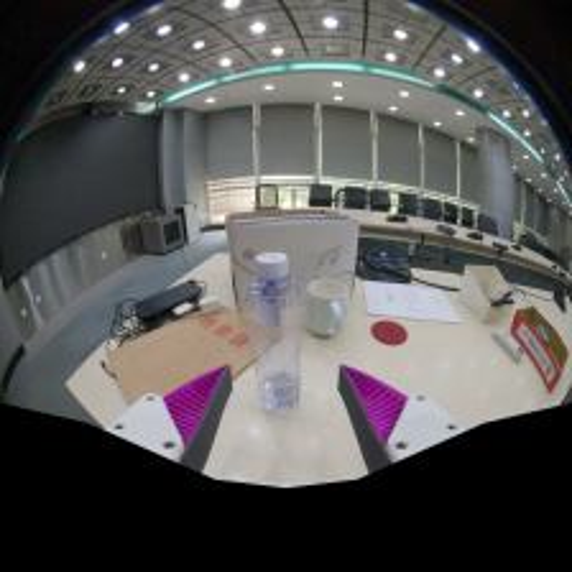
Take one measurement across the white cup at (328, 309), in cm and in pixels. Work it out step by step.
True size ≈ 12.3 cm
Endpoints: (328, 279), (328, 335)
Size in pixels = 335 − 279 = 56 px
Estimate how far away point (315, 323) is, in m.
0.451
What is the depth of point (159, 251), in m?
3.440
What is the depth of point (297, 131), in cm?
423.1
